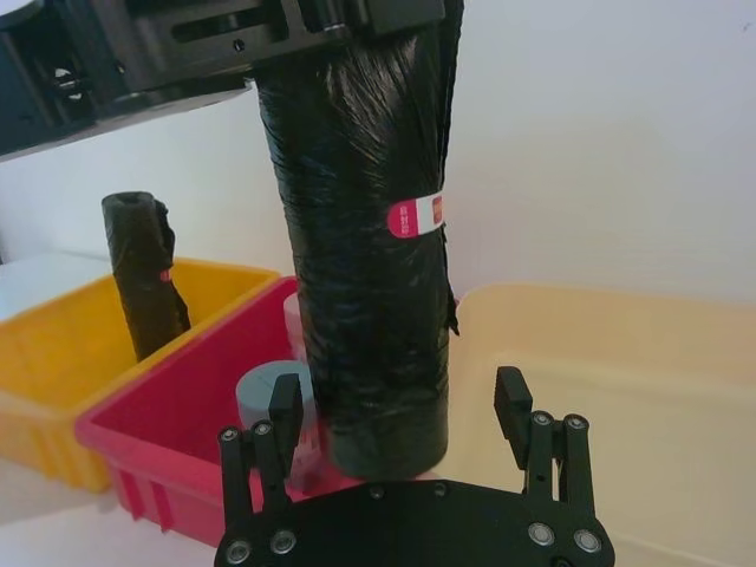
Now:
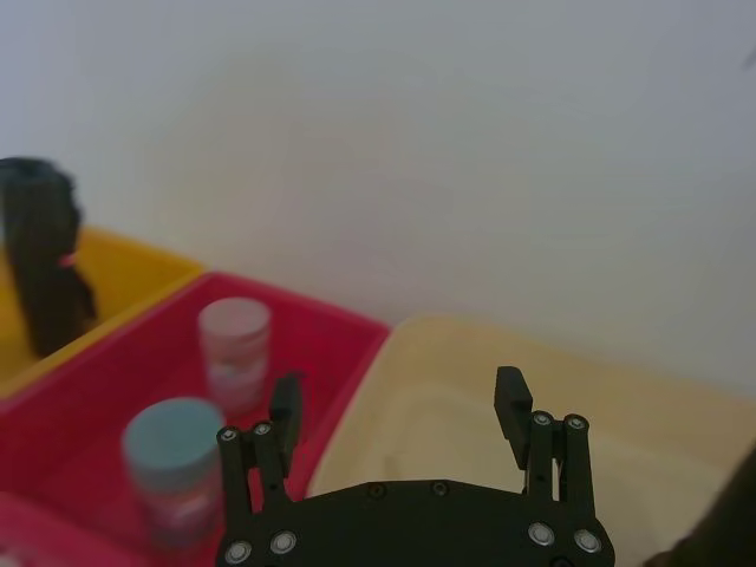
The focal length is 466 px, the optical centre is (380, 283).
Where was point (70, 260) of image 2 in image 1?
[168, 275]
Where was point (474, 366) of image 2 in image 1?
[545, 329]
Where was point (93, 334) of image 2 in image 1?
[195, 329]
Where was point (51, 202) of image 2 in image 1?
[150, 223]
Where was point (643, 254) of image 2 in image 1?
[696, 191]
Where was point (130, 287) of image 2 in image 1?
[216, 305]
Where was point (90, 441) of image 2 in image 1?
[200, 425]
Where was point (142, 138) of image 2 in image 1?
[212, 178]
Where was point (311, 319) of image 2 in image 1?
hidden
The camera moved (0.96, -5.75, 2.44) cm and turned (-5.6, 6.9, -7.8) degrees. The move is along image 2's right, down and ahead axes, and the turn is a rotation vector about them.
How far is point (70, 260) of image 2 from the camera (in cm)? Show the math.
Match in image 1: (168, 275)
Lens distortion: small
Corrected for the turn = (168, 275) rotated by (5.6, -6.9, 7.8) degrees = (100, 192)
Parallax in y = 192 − 260 = -68 px
Pixels from centre = 192 − 283 = -91 px
Depth = (focal length × move down − pixels from centre × move ahead) / parallax = (466 × (-5.75) − (-91) × 2.44) / (-68) = (-2679.5 − (-222.04)) / (-68) = -2457.46 / (-68) = 36.1 cm
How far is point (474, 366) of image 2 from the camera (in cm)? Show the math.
Match in image 1: (545, 329)
Lens distortion: small
Corrected for the turn = (545, 329) rotated by (5.6, -6.9, 7.8) degrees = (479, 300)
Parallax in y = 300 − 366 = -66 px
Pixels from centre = 300 − 283 = 17 px
Depth = (focal length × move down − pixels from centre × move ahead) / parallax = (466 × (-5.75) − 17 × 2.44) / (-66) = (-2679.5 − 41.48) / (-66) = -2720.98 / (-66) = 41.2 cm
